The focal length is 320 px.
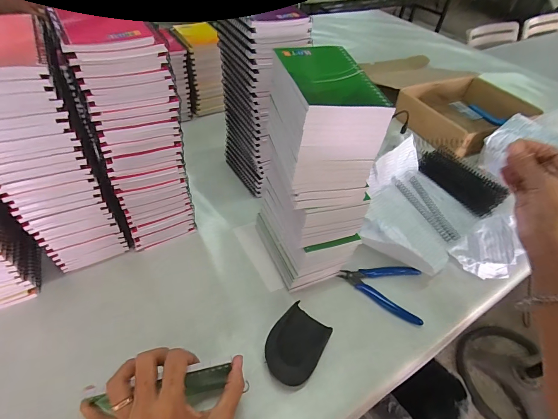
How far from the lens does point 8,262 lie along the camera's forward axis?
0.378 metres

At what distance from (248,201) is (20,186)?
1.048 feet

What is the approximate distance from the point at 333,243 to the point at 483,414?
42.48 inches

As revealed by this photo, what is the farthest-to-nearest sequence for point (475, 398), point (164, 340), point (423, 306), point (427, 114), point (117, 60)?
point (475, 398) > point (427, 114) > point (423, 306) > point (164, 340) > point (117, 60)

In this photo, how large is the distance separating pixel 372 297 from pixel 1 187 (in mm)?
454

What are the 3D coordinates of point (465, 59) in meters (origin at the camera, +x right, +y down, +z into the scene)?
(0.594, -0.477, 1.022)

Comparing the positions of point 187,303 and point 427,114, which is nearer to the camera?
point 187,303

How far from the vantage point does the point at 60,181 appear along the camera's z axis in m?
0.356

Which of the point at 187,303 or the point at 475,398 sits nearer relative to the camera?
the point at 187,303

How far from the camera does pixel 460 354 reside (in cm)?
120.5

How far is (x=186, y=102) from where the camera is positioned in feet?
2.270

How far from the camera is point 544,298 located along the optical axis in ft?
1.090

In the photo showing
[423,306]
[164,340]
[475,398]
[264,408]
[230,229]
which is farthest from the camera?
[475,398]

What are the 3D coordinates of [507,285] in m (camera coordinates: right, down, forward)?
(0.349, 0.116, 0.489)

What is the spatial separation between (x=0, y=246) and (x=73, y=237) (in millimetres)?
73

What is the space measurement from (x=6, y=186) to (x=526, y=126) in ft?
2.669

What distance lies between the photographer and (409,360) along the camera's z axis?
1.328 ft

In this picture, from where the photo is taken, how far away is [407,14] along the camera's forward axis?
2.341 meters

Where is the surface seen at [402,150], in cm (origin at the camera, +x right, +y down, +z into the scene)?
(23.9, -11.3, 62.0)

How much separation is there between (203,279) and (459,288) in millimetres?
380

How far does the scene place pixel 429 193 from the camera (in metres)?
0.607

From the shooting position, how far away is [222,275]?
1.547ft

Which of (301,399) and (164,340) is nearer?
(301,399)
